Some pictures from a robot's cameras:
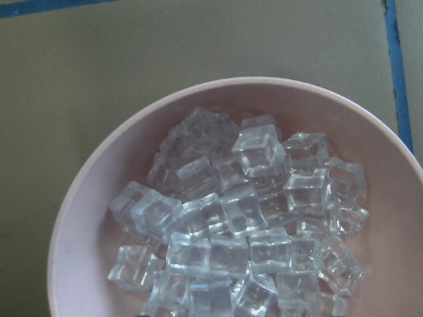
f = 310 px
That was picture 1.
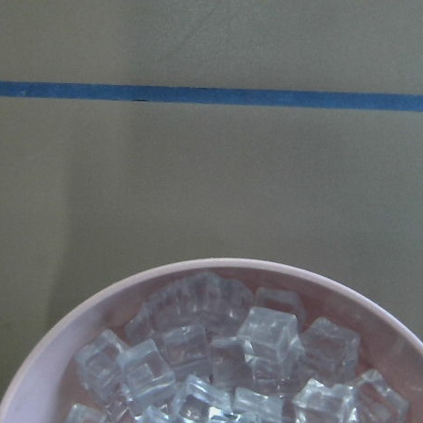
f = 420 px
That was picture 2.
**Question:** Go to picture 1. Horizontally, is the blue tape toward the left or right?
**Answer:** right

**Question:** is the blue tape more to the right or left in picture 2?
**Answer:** left

